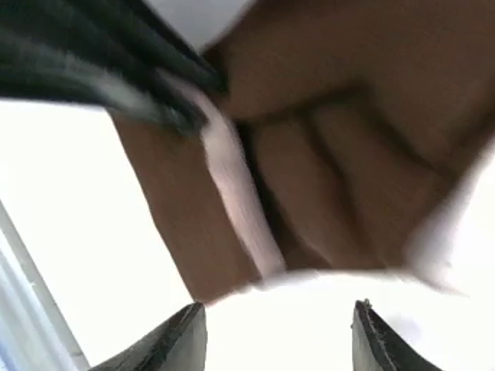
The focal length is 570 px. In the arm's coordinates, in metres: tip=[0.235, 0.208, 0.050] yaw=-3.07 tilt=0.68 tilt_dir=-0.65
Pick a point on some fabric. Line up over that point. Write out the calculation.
Fabric: pixel (406, 28)
Where the gripper would land: (335, 270)
Error right in the image ≈ 0.018 m
Error up in the image ≈ 0.070 m
Image right, in the arm's axes = (cos(yaw), sin(yaw)) = (cos(-3.07), sin(-3.07)) = (-0.997, -0.072)
Image up, in the arm's axes = (-sin(yaw), cos(yaw)) = (0.072, -0.997)
Move = error right × image right + error up × image up = 0.018 × (-0.997, -0.072) + 0.070 × (0.072, -0.997) = (-0.013, -0.071) m
Goal = tip + move = (0.235, 0.208) + (-0.013, -0.071) = (0.222, 0.137) m
Distance to move = √((-0.013)² + (-0.071)²) = 0.072 m
Lined up before the move (within 0.02 m)? 0.072 ≥ 0.02, so no
